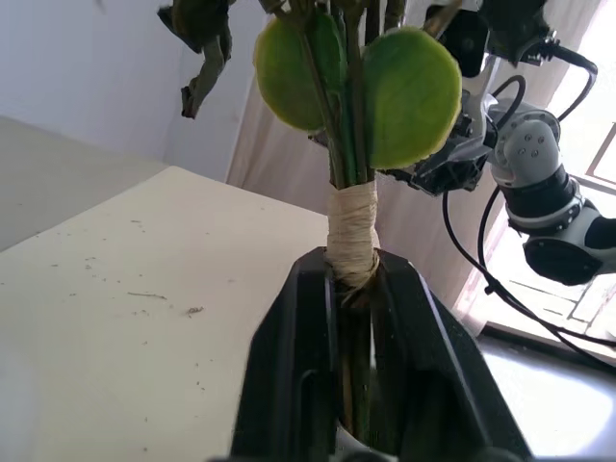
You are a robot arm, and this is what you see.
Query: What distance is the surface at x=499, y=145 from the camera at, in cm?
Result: 31.5 centimeters, roughly.
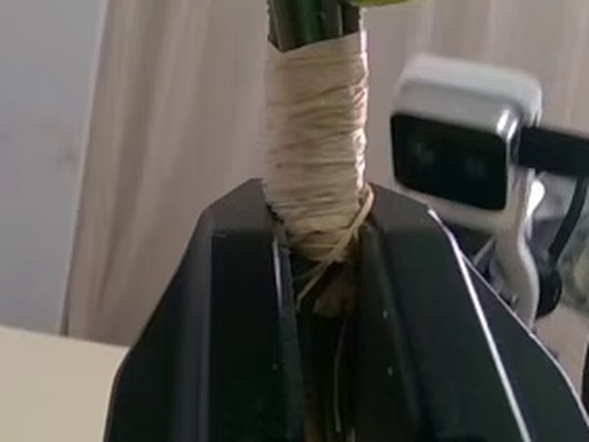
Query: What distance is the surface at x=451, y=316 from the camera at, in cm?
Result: 7.1 centimeters, roughly.
